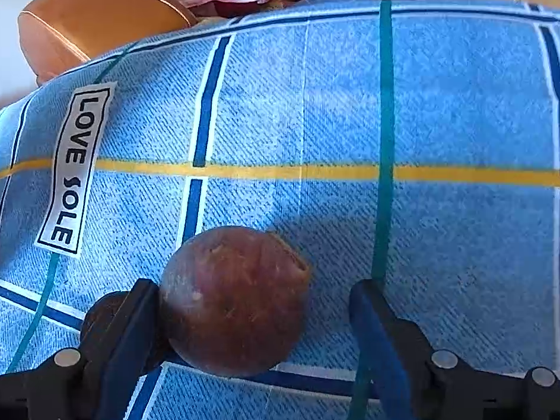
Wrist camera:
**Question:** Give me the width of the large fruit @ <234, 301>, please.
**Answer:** It's about 4.6 centimetres across.

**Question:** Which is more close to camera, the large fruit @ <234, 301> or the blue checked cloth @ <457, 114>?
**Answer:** Looks like the large fruit.

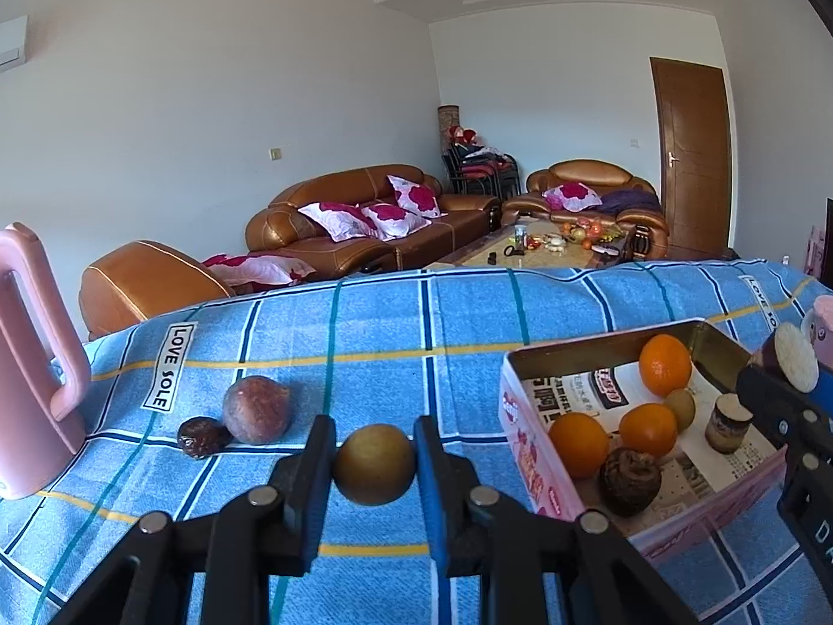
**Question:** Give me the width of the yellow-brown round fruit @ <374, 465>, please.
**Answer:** It's about 2.4 centimetres across.

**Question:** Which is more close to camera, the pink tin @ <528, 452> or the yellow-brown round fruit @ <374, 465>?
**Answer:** Looks like the yellow-brown round fruit.

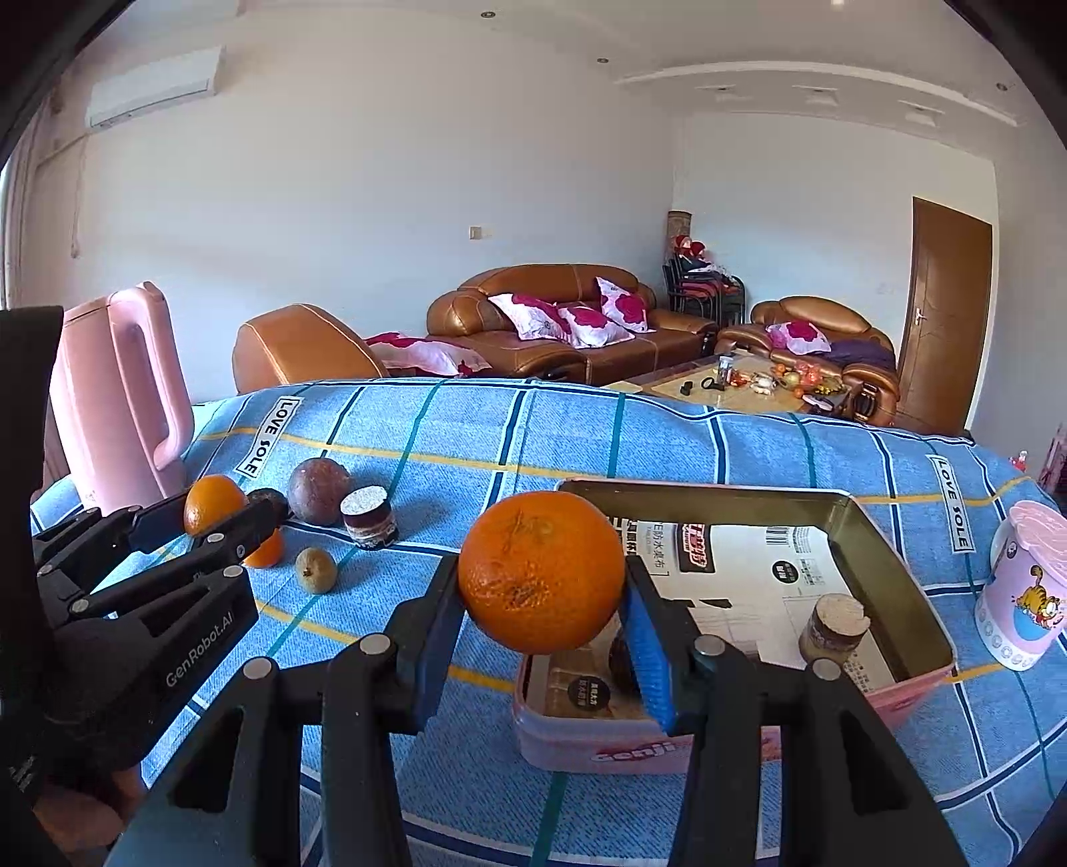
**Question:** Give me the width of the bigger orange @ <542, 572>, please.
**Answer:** It's about 4.3 centimetres across.

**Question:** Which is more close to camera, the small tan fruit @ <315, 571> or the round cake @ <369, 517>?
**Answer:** Looks like the small tan fruit.

